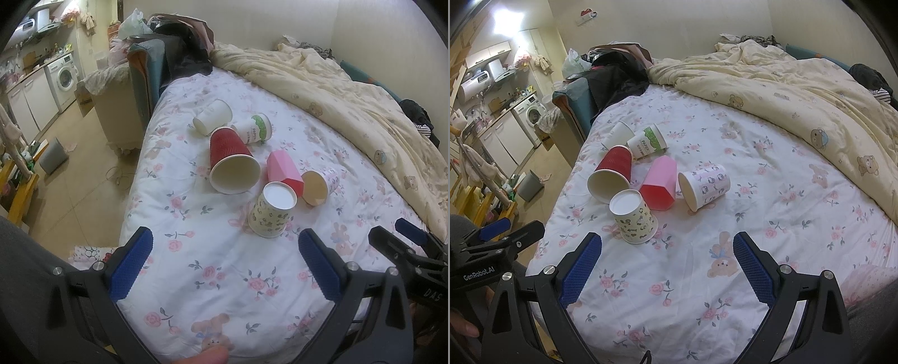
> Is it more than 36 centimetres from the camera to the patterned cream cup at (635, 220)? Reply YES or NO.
NO
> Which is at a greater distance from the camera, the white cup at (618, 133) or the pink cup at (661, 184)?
The white cup
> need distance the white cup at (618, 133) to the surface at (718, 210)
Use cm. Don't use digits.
Thirty-three centimetres
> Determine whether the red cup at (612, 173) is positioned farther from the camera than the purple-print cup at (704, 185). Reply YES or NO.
YES
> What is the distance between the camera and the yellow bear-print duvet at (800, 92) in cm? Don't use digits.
Forty centimetres
